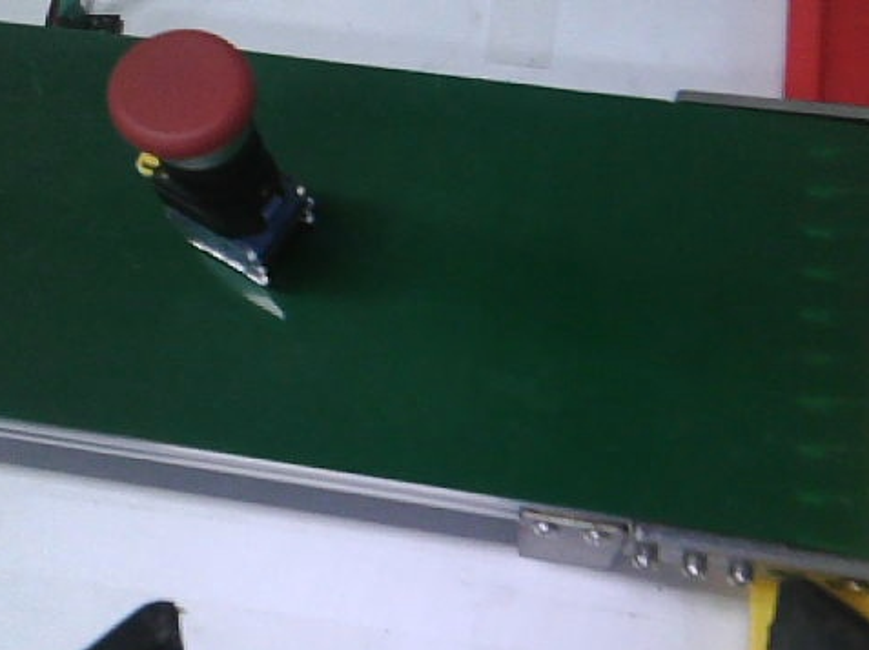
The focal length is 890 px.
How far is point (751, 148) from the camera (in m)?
0.308
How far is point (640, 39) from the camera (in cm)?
40.7
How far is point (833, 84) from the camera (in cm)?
39.5
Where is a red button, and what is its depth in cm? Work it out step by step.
Pixel: (181, 91)
Edges: (108, 94), (254, 94)
Apparent span = 254 - 108 = 146 px
Real span ≈ 3.6 cm
Distance from the camera = focal length · real span / apparent span = 890 · 3.6 / 146 = 21.9 cm
